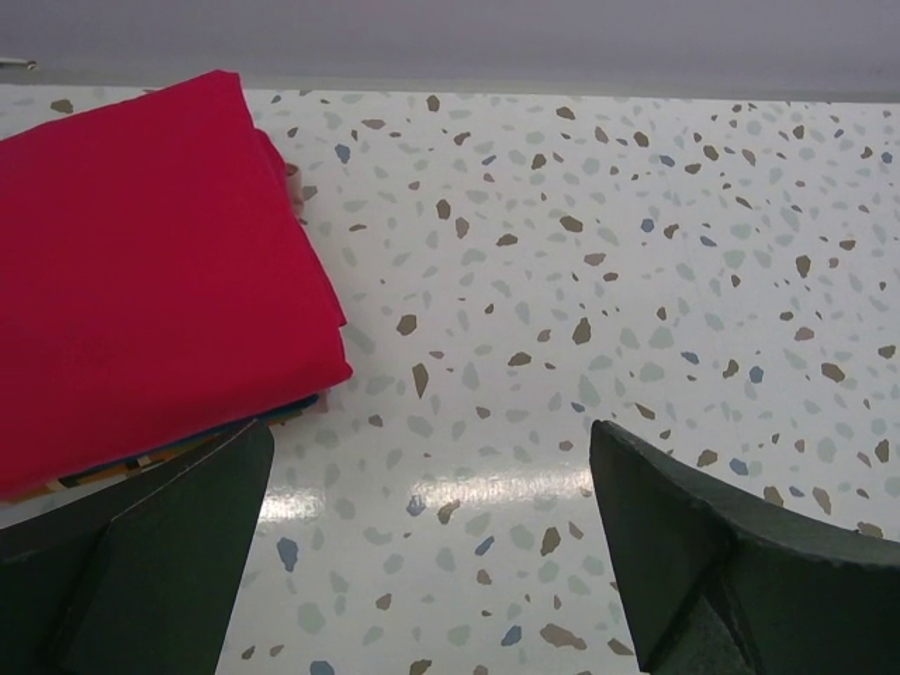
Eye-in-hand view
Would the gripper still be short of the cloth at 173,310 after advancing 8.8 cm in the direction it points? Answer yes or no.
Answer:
Yes.
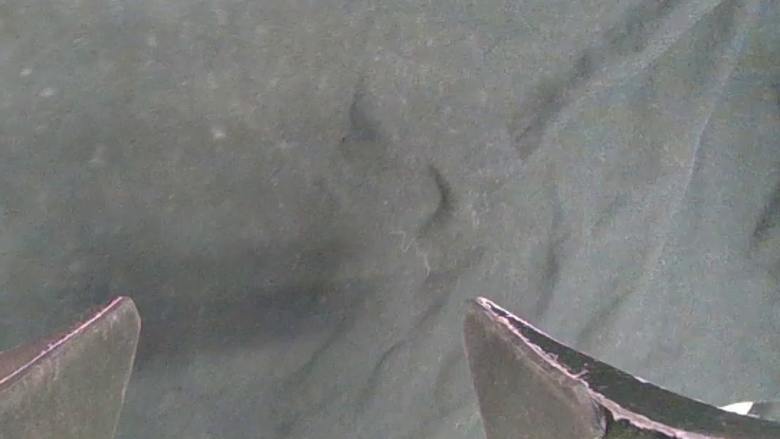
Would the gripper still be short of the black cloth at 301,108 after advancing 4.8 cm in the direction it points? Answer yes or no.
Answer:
Yes.
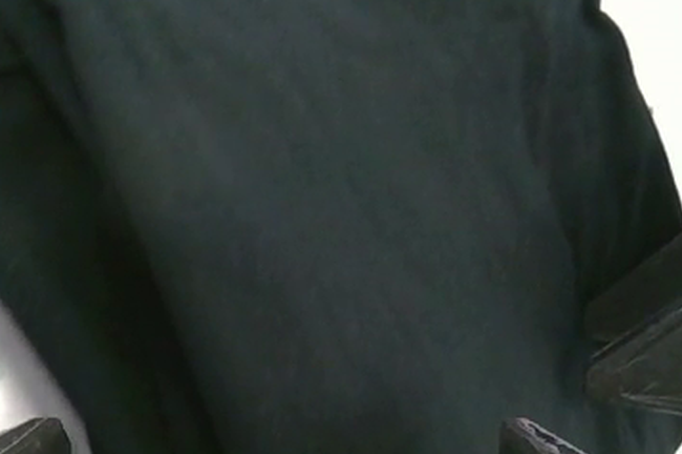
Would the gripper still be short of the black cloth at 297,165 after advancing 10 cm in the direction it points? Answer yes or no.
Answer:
No.
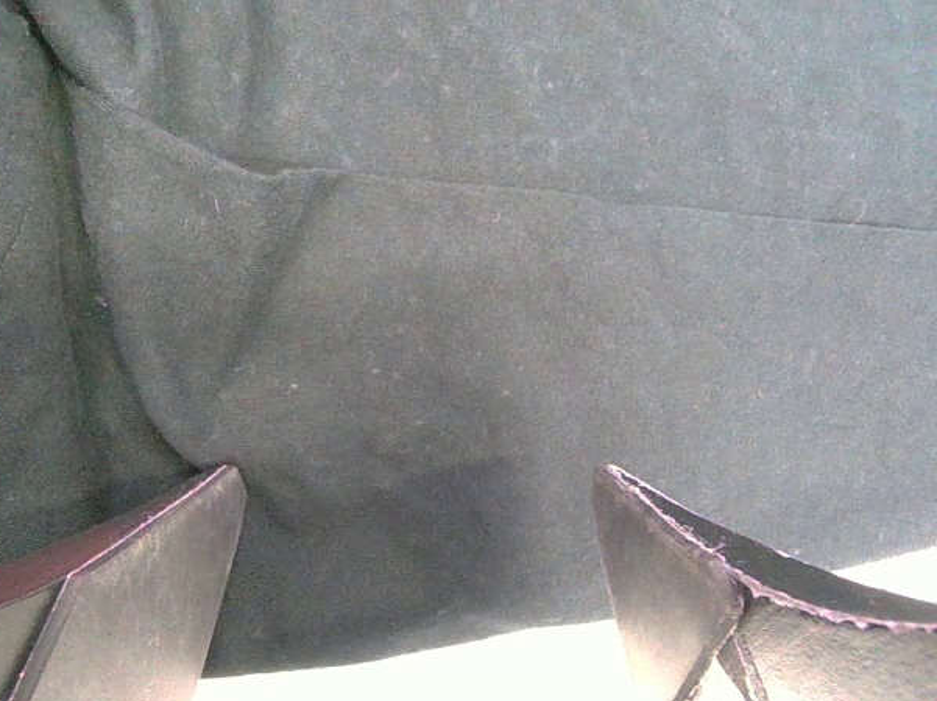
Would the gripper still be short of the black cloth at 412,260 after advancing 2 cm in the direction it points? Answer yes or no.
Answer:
Yes.
